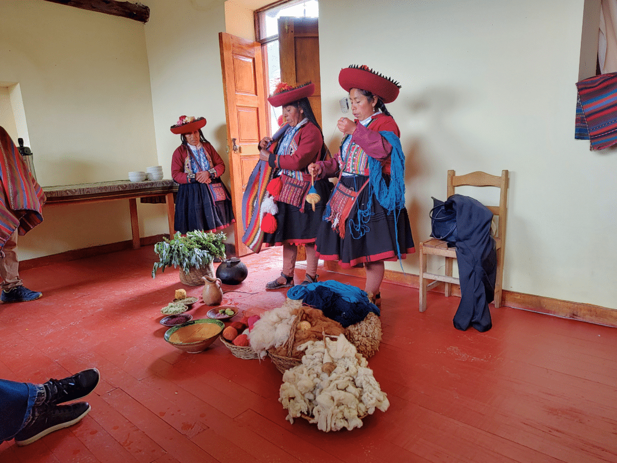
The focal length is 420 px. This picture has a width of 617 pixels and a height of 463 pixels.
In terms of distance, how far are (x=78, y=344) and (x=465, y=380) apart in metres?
2.27

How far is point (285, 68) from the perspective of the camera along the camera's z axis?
4.10 m

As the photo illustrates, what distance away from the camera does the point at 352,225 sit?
2775 mm

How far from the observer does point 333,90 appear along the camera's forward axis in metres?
3.70

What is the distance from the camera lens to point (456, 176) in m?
3.05

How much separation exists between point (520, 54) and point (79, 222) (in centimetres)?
478

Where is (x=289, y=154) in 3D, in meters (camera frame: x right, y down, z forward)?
(-0.14, -0.59, 3.18)

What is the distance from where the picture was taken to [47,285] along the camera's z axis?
3910 mm

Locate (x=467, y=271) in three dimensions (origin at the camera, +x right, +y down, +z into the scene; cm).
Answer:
(98, 25, 257)

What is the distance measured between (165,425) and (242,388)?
0.39 m

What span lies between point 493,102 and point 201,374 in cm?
254

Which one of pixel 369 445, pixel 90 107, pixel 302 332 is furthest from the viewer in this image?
pixel 90 107

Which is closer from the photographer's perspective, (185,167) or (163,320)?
(163,320)

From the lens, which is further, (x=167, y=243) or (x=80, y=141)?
(x=80, y=141)

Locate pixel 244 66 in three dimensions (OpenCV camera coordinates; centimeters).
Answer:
(-70, -179, 452)

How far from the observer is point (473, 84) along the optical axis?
115 inches

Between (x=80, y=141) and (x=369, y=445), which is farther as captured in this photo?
(x=80, y=141)

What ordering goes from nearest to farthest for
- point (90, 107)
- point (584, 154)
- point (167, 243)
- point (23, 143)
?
point (584, 154)
point (167, 243)
point (23, 143)
point (90, 107)

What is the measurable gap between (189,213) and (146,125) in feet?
6.09

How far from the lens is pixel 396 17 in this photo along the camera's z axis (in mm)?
3225

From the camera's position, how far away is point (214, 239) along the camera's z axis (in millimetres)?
3760

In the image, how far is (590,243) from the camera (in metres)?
2.60

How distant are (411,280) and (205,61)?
3318mm
